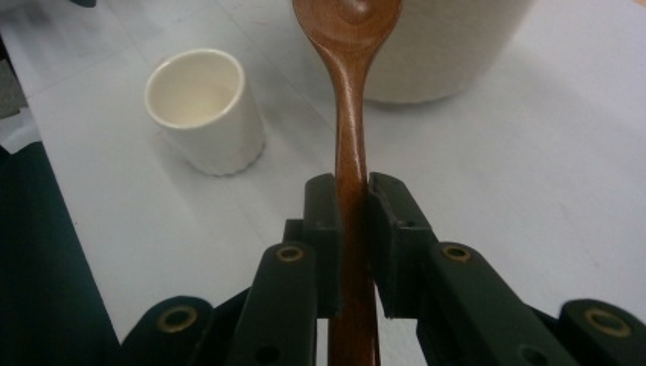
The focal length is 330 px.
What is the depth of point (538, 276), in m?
0.205
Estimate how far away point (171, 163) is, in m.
0.261
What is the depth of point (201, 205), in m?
0.243
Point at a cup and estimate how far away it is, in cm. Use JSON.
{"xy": [200, 104], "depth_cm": 24.2}
